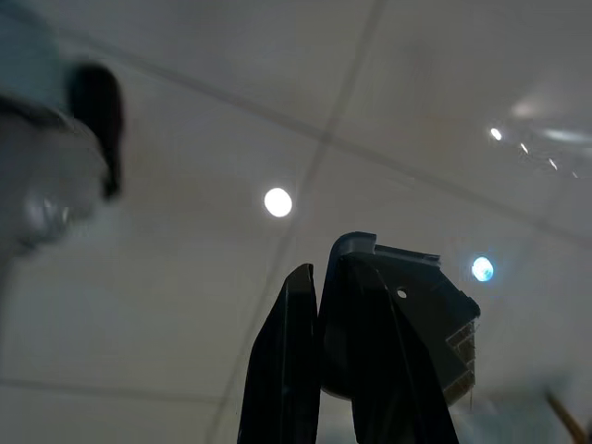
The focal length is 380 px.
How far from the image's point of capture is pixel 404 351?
74mm

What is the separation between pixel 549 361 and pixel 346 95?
859 mm

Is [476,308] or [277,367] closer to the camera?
[277,367]

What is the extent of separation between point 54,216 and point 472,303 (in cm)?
26.2

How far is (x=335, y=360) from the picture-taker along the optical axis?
0.097 m

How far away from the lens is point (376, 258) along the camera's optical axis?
0.120 m

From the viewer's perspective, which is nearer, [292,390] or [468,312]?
[292,390]

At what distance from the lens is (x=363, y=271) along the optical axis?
97 millimetres

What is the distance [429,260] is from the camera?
128mm

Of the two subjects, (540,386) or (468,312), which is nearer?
(468,312)

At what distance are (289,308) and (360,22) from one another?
588mm

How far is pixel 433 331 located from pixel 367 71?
0.565 metres

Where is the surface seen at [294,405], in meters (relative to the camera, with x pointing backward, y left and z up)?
(-0.067, 0.000, -0.035)

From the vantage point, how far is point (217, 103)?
1.848ft

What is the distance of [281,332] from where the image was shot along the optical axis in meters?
0.079

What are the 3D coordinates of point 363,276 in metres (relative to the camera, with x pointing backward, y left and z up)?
(-0.095, -0.017, -0.015)

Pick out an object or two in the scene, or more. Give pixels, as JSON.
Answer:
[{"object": "white tiled floor", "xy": [186, 306]}]

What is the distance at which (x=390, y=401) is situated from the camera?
70 mm
